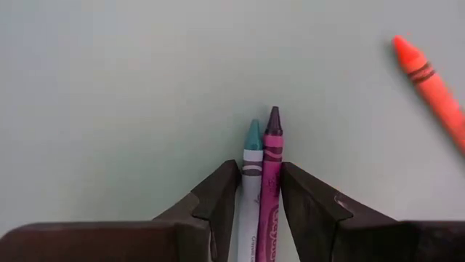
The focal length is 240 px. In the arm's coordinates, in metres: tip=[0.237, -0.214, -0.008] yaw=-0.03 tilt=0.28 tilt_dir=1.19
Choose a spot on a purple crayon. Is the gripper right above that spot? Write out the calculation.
Purple crayon: at (269, 190)
Spot straight below the gripper: (256, 174)
Gap right in the picture ≈ 0.004 m
Gap up in the picture ≈ -0.004 m
Picture right, in the arm's axes = (cos(yaw), sin(yaw)) = (cos(-0.03), sin(-0.03)) = (1.000, -0.030)
Picture up, in the arm's axes = (-sin(yaw), cos(yaw)) = (0.030, 1.000)
Move = gap right · picture right + gap up · picture up = 0.004 · (1.000, -0.030) + (-0.004) · (0.030, 1.000) = (0.004, -0.004) m
Target = tip + move = (0.237, -0.214) + (0.004, -0.004) = (0.241, -0.218) m
Length of the move = √(0.004² + (-0.004)²) = 0.006 m
Lined up (within 0.02 m)? 0.006 < 0.02, so yes
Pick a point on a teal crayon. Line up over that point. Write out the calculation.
Teal crayon: at (252, 183)
Spot straight below the gripper: (256, 174)
Gap right in the picture ≈ -0.003 m
Gap up in the picture ≈ -0.001 m
Picture right, in the arm's axes = (cos(yaw), sin(yaw)) = (cos(-0.03), sin(-0.03)) = (1.000, -0.030)
Picture up, in the arm's axes = (-sin(yaw), cos(yaw)) = (0.030, 1.000)
Move = gap right · picture right + gap up · picture up = -0.003 · (1.000, -0.030) + (-0.001) · (0.030, 1.000) = (-0.003, -0.001) m
Target = tip + move = (0.237, -0.214) + (-0.003, -0.001) = (0.234, -0.215) m
Length of the move = √((-0.003)² + (-0.001)²) = 0.003 m
Already lined up (within 0.02 m)? 0.003 < 0.02, so yes
